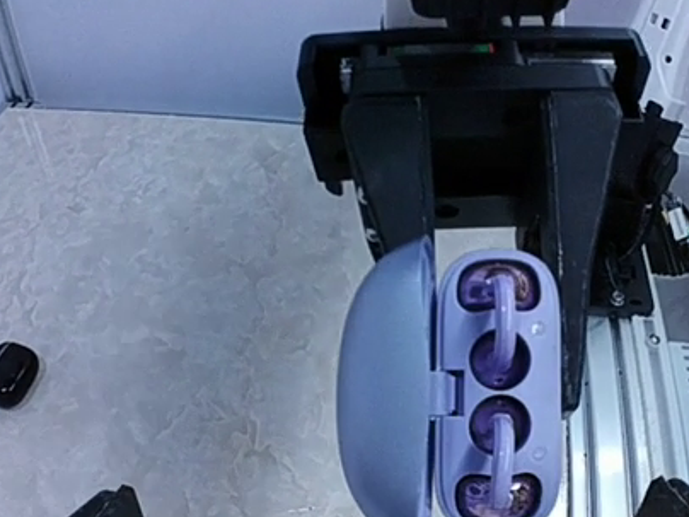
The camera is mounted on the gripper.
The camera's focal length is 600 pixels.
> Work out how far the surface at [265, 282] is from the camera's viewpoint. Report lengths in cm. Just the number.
49.8
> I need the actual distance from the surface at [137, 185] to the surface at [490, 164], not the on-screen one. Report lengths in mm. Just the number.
497
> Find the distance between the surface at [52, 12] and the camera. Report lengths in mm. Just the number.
699
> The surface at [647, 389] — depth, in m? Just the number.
0.403
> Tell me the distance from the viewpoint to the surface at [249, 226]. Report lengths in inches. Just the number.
21.5
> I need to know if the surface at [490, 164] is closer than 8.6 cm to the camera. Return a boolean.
False
